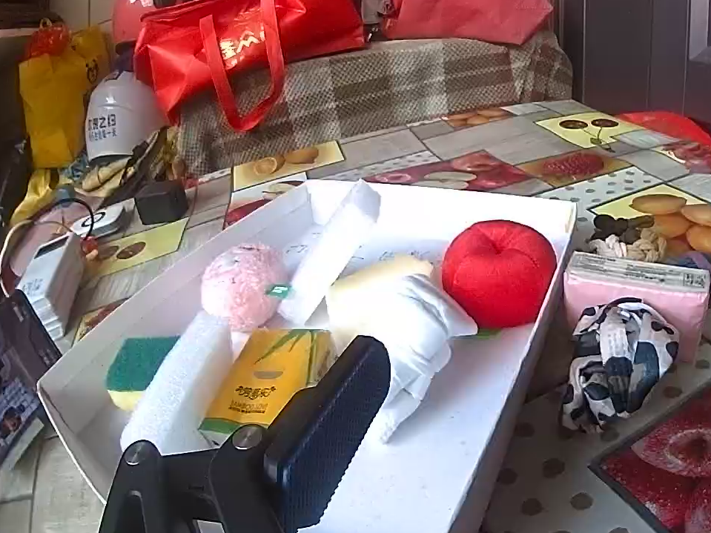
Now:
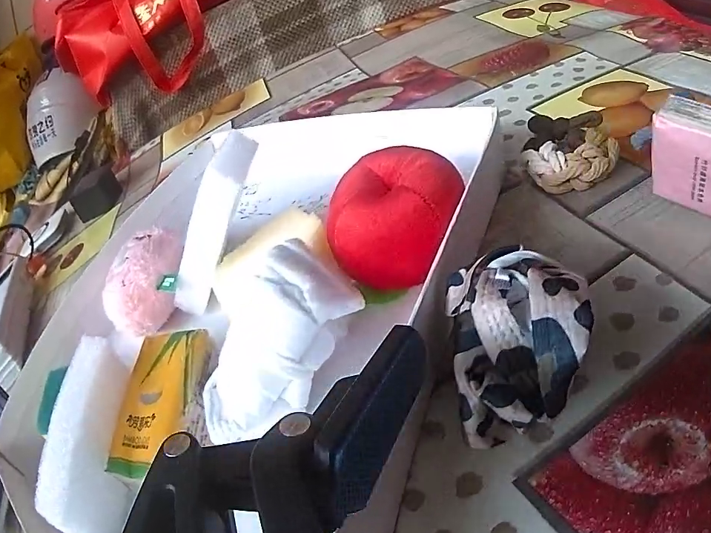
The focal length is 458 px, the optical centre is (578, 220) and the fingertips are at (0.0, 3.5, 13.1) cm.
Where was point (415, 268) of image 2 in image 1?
[524, 312]
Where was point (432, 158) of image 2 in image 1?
[533, 232]
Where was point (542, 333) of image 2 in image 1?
[642, 351]
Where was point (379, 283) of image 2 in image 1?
[488, 319]
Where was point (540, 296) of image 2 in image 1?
[647, 330]
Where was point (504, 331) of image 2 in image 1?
[618, 345]
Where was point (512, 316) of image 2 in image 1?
[626, 337]
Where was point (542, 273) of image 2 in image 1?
[651, 318]
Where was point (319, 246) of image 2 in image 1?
[436, 284]
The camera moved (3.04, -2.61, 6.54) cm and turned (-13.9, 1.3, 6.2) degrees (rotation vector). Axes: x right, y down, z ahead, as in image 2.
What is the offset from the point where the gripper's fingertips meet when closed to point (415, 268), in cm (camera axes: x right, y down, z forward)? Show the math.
Same point in image 1: (524, 312)
Lens distortion: small
Corrected for the turn = (524, 312) rotated by (13.9, -1.3, -6.2) degrees = (519, 206)
Parallax in x = 519 - 415 = 104 px
Pixels from centre = 519 - 578 = -59 px
Depth = (focal length * move right - pixels from centre * move ahead) / parallax = (458 * 3.04 - (-59) * 6.54) / 104 = (1392.32 - (-385.86)) / 104 = 1778.18 / 104 = 17.1 cm
Right of the camera: about -6.4 cm
Down from the camera: about 1.9 cm
From the fingertips = (right, down, depth) - fingertips = (-6.4, 1.9, 17.1) - (0.0, 3.5, 13.1) = (-6.4, -1.6, 4.0) cm
Between the fingers? no
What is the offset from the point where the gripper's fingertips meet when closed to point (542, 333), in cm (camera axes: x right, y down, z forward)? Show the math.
Same point in image 1: (642, 351)
Lens distortion: small
Corrected for the turn = (642, 351) rotated by (13.9, -1.3, -6.2) degrees = (637, 230)
Parallax in y = 230 - 333 = -103 px
Pixels from centre = 230 - 220 = 10 px
Depth = (focal length * move down - pixels from centre * move ahead) / parallax = (458 * (-2.61) - 10 * 6.54) / (-103) = (-1195.38 - 65.4) / (-103) = -1260.78 / (-103) = 12.2 cm
Right of the camera = (x - centre x) * depth / focal length = (542 - 578) * 12.2 / 458 = -1.0 cm
Down from the camera = (y - centre y) * depth / focal length = (333 - 220) * 12.2 / 458 = 3.0 cm
From the fingertips = (right, down, depth) - fingertips = (-1.0, 3.0, 12.2) - (0.0, 3.5, 13.1) = (-1.0, -0.5, -0.9) cm
Between the fingers? yes
